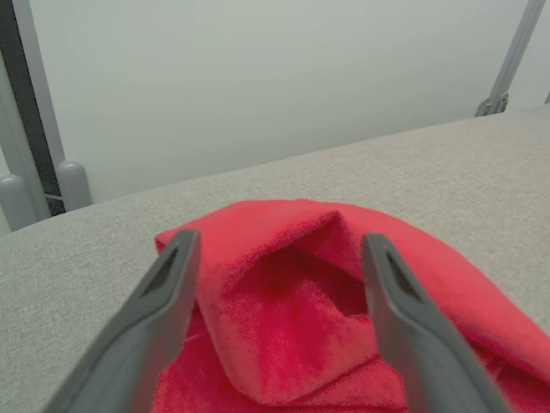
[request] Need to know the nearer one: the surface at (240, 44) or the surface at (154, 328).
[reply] The surface at (154, 328)
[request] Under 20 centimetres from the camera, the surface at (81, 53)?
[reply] No
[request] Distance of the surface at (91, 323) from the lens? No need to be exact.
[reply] 26 centimetres
